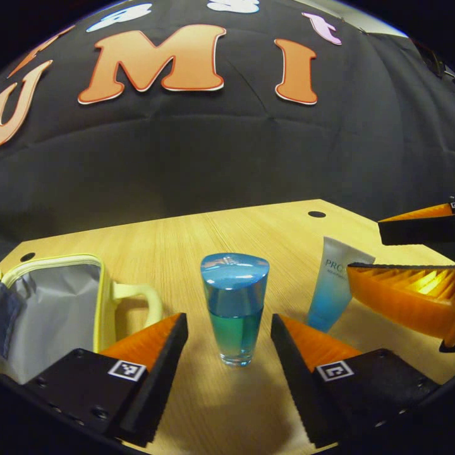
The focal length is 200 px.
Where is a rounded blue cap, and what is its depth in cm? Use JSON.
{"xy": [235, 308], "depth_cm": 10.3}
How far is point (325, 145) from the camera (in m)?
0.566
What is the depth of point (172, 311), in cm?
23.3
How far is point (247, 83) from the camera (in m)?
0.393
